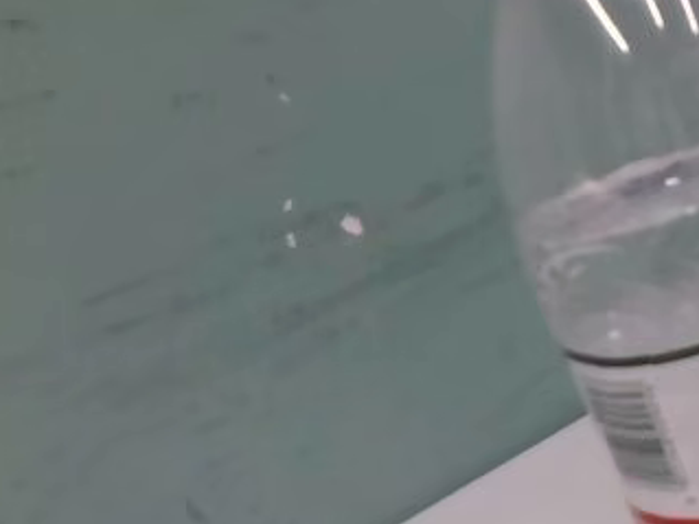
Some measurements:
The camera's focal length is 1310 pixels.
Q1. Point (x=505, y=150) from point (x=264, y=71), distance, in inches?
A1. 10.8 inches

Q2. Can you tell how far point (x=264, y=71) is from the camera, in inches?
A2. 20.8 inches

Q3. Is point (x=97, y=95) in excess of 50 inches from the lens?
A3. nope

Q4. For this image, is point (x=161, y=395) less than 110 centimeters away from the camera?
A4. yep

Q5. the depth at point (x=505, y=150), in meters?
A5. 0.267 meters

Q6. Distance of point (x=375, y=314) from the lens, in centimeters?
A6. 55.0 centimeters

